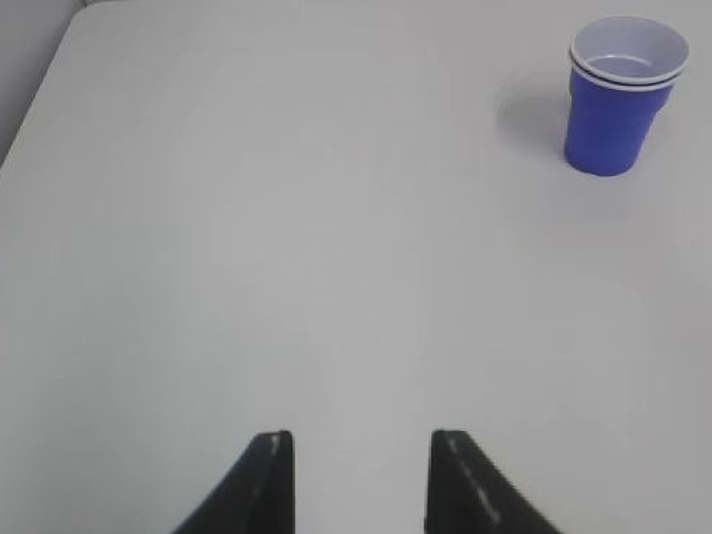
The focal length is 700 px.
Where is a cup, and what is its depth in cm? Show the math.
Location: (628, 59)
Edges: (571, 70), (655, 114)
Size in pixels = sqrt((655 - 571)^2 + (114 - 70)^2) = 95 px
Actual size ≈ 6.0 cm
Distance = focal length * actual size / size in pixels = 700 * 6.0 / 95 = 44.2 cm
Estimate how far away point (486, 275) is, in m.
0.448
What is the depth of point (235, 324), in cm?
43.3
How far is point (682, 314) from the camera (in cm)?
42.0
